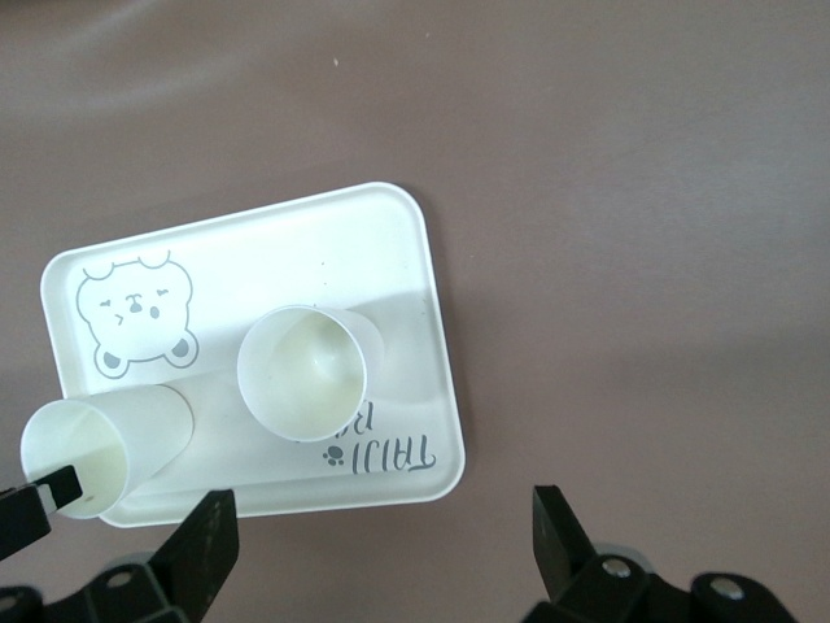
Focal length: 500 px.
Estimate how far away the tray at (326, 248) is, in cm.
36.6
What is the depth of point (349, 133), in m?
0.34
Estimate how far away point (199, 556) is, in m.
0.12
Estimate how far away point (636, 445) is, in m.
0.33
